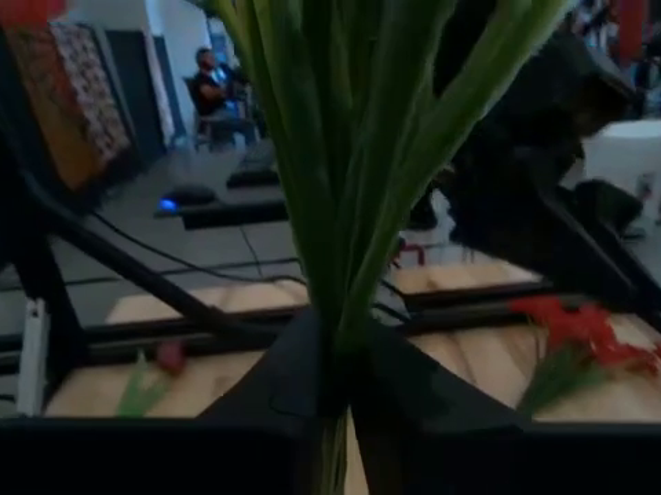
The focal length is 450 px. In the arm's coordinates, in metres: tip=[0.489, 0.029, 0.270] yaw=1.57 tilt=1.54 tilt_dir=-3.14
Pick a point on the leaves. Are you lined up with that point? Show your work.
Leaves: at (351, 124)
Where the gripper would land if lowered vertically: (336, 326)
Gap right in the image ≈ 0.007 m
Gap up in the image ≈ -0.001 m
Image right, in the arm's axes = (cos(yaw), sin(yaw)) = (cos(1.57), sin(1.57)) = (0.001, 1.000)
Image up, in the arm's axes = (-sin(yaw), cos(yaw)) = (-1.000, 0.001)
Move = gap right * image right + gap up * image up = 0.007 * (0.001, 1.000) + (-0.001) * (-1.000, 0.001) = (0.001, 0.007) m
Target = tip + move = (0.489, 0.029) + (0.001, 0.007) = (0.490, 0.036) m
Length of the move = sqrt(0.001^2 + 0.007^2) = 0.007 m
Lined up (within 0.02 m)? 0.007 < 0.02, so yes
